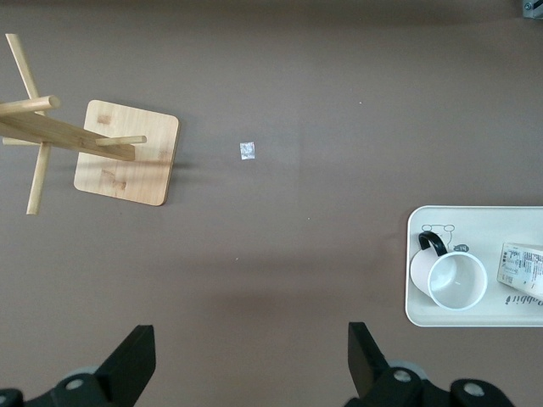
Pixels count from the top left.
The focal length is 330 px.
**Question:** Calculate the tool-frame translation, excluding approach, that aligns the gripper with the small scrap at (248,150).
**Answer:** It's 3.6 centimeters left and 12.5 centimeters up.

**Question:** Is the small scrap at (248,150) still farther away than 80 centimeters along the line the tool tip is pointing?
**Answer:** no

